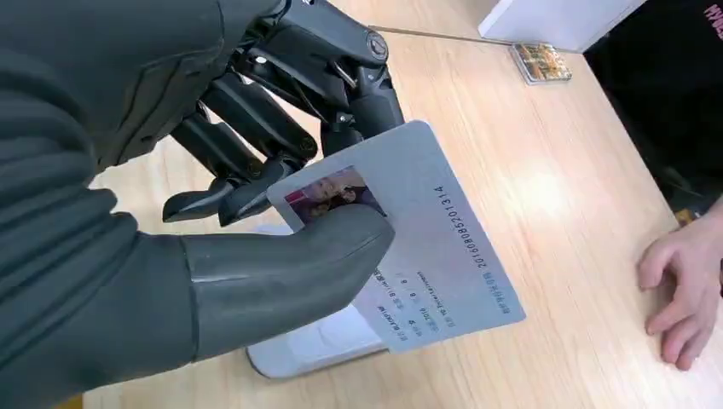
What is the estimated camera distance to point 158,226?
0.21 m

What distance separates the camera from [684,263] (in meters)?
0.40

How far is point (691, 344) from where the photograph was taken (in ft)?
1.21

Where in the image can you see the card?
[425,248]

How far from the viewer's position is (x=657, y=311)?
1.289ft

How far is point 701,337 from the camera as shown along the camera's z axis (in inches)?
14.55

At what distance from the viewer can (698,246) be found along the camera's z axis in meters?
0.41
